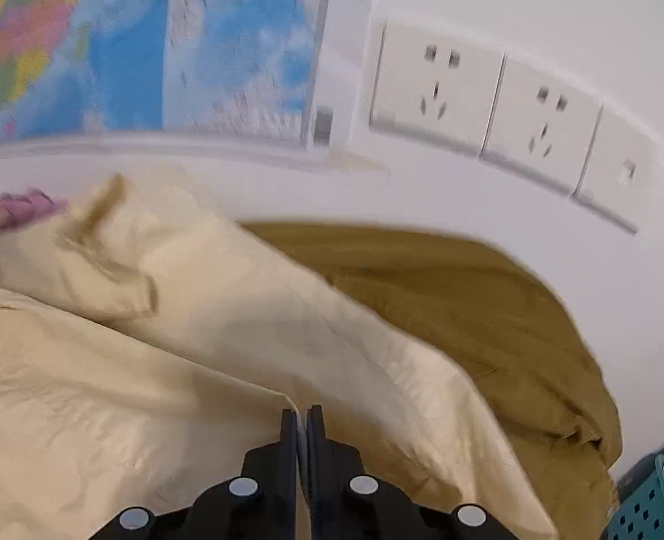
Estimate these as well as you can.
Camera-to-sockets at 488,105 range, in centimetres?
18.6 cm.

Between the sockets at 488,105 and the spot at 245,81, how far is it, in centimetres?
15.7 cm.

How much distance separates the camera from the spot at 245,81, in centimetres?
21.2 cm.

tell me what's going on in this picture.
a black gripper is reaching toward a pile of fabric, with a cream piece in front and an olive-brown one behind it. the wall behind is white, with part of a colourful map on the left and a row of socket plates on the right. a bit of a teal basket with holes shows at the lower right edge.

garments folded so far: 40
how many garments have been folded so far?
40 garments have been folded so far.

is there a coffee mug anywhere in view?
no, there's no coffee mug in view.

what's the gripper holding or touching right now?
it looks to be pinching a fold of the cream fabric between its fingertips.

